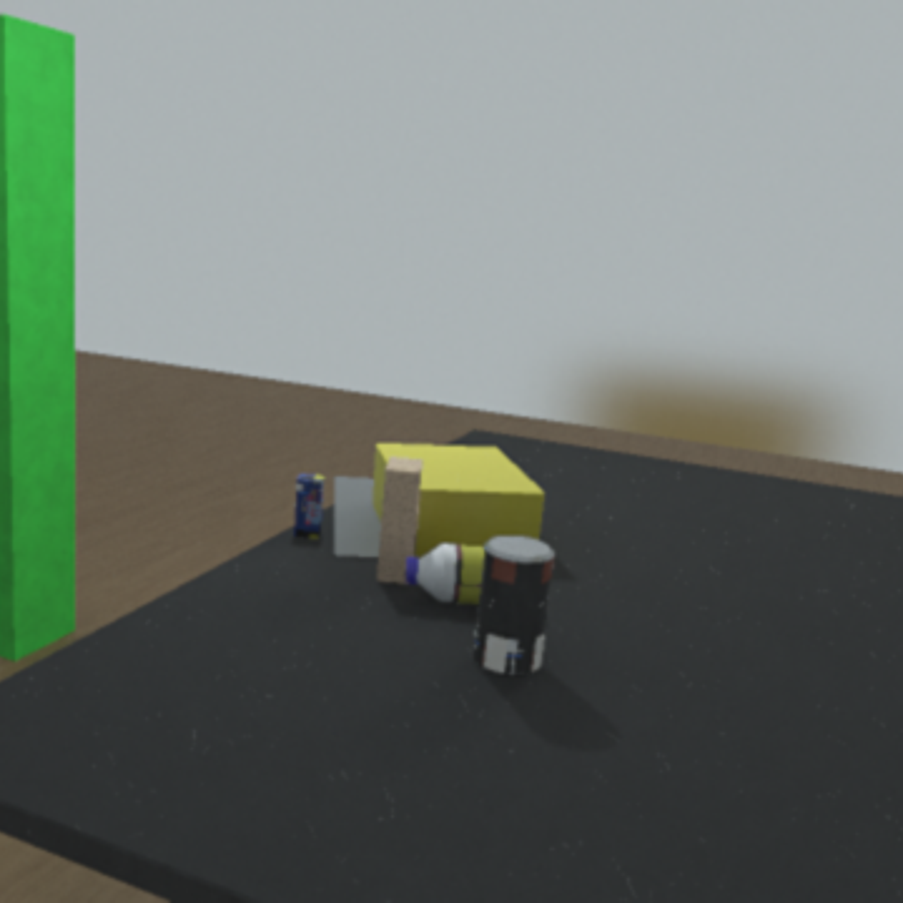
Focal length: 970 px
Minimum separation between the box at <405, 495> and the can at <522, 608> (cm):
18
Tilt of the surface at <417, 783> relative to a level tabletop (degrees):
0
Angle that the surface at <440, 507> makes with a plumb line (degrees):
0
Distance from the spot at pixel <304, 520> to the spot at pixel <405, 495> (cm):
21
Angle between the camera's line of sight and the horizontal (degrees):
13
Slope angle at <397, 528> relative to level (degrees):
90
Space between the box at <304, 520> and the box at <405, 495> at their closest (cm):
11
